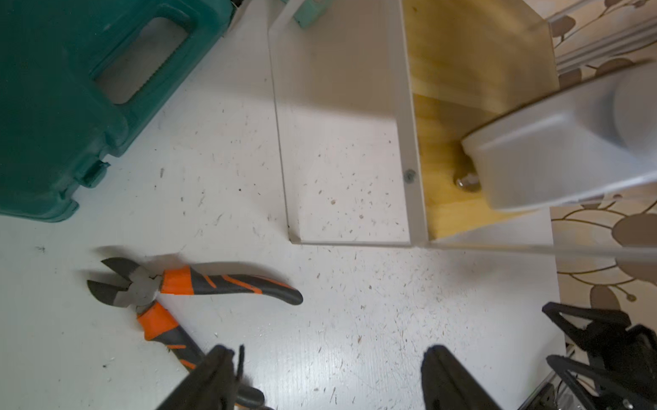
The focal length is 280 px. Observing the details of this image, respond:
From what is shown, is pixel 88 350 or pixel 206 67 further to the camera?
pixel 206 67

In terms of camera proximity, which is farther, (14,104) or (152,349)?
(152,349)

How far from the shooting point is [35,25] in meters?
0.14

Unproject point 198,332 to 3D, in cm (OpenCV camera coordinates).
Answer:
(-10.3, 9.4, 22.6)

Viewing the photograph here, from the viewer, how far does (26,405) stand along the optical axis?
0.555ft

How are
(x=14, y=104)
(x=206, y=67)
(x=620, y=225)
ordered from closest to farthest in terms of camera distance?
1. (x=14, y=104)
2. (x=206, y=67)
3. (x=620, y=225)

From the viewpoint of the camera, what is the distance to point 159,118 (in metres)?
0.22

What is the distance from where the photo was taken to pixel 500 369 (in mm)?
512

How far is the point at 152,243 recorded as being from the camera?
0.21 m

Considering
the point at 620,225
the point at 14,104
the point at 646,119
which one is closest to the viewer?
the point at 646,119

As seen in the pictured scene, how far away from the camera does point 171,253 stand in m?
0.22

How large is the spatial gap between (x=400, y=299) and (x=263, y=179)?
0.23 meters

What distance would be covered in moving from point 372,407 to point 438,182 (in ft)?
0.92

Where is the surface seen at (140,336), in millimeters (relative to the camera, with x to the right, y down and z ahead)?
(-134, 88, 204)

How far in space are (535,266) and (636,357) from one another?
0.40 metres

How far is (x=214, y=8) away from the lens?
203 mm

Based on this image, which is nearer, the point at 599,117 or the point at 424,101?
the point at 599,117

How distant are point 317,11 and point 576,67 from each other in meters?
0.82

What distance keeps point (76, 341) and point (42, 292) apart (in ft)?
0.12

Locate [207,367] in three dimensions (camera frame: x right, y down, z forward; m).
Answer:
(-0.034, 0.043, 0.081)

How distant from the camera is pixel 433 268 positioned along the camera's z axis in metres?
0.42

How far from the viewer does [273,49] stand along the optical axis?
0.29 m

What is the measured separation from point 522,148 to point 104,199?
0.26 metres
